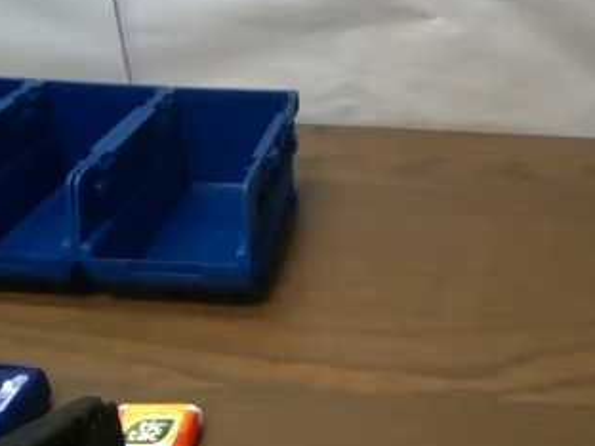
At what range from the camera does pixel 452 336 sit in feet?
1.166

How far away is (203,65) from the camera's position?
0.613 meters

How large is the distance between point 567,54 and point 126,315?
426 mm

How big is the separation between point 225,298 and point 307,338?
6.4 centimetres

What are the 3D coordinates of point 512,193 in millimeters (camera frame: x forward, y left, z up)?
(495, -177, 24)

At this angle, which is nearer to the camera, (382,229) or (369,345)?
(369,345)

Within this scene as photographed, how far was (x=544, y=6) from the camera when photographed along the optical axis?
1.701 ft

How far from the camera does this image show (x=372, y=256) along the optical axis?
430 mm

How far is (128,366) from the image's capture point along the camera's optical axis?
358 millimetres

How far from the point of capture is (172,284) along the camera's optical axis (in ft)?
1.258

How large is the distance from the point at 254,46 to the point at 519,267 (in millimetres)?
327

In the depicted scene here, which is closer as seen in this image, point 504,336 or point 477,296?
point 504,336

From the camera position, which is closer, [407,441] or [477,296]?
[407,441]

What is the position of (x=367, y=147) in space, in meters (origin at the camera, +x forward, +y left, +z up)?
(0.577, -0.066, 0.070)

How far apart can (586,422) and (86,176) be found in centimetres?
30.0

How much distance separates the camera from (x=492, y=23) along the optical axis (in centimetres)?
53.6

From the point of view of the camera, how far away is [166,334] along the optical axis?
0.376 metres

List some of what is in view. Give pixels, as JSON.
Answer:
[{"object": "tray", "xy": [60, 178]}]
